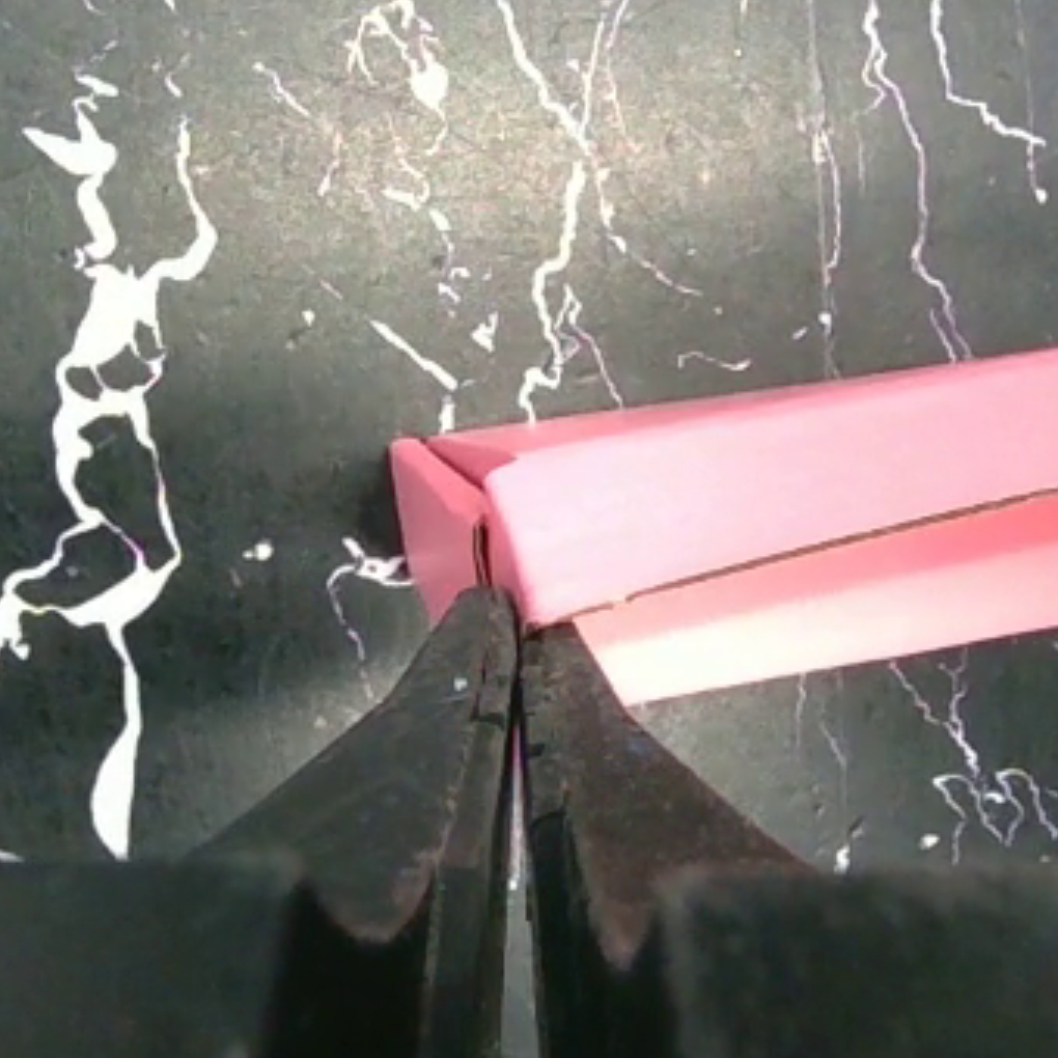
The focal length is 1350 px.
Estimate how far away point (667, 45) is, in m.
0.228
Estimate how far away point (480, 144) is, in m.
0.223
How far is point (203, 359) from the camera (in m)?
0.218
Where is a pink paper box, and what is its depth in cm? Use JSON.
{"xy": [795, 530], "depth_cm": 14.4}
